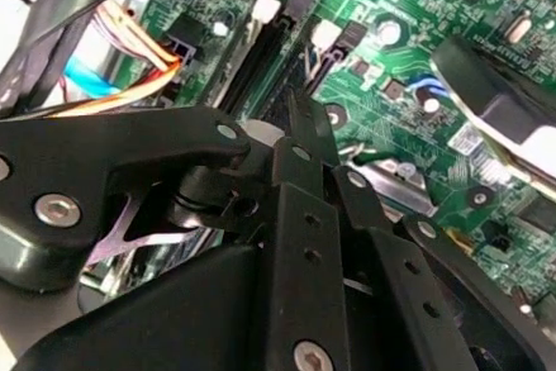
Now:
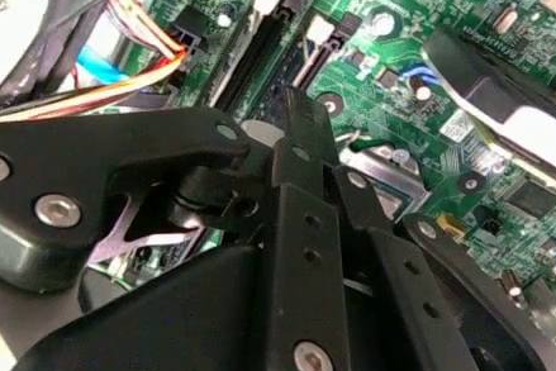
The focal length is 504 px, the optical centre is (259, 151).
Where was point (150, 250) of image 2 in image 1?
[144, 265]
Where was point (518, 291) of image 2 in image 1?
[528, 309]
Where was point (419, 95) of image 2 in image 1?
[427, 107]
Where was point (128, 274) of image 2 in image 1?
[122, 290]
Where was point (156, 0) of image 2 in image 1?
[149, 7]
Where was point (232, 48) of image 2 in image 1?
[229, 59]
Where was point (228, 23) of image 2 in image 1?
[225, 31]
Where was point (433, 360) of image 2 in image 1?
on the gripper
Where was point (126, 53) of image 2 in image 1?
[116, 65]
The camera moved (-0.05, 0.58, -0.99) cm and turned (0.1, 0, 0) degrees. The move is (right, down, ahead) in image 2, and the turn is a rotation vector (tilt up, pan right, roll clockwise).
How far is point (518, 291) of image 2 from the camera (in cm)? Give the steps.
Match in image 1: (528, 309)
Lens distortion: small
With the camera's turn undone = (528, 309) rotated by (-0.1, 0, 0) degrees = (528, 310)
Disparity in y = 310 − 291 = 19 px
Pixels from centre = 310 − 151 = 159 px
Depth = (focal length × move down − pixels from centre × move ahead) ÷ disparity = (504 × 0.58 − 159 × (-0.99)) ÷ 19 = (292.32 − (-157.41)) ÷ 19 = 449.73 ÷ 19 = 23.7 cm
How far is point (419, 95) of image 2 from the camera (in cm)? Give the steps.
Match in image 1: (427, 107)
Lens distortion: small
With the camera's turn undone = (427, 107) rotated by (-0.1, 0, 0) degrees = (427, 108)
Disparity in y = 108 − 95 = 13 px
Pixels from centre = 108 − 151 = -43 px
Depth = (focal length × move down − pixels from centre × move ahead) ÷ disparity = (504 × 0.58 − (-43) × (-0.99)) ÷ 13 = (292.32 − 42.57) ÷ 13 = 249.75 ÷ 13 = 19.2 cm
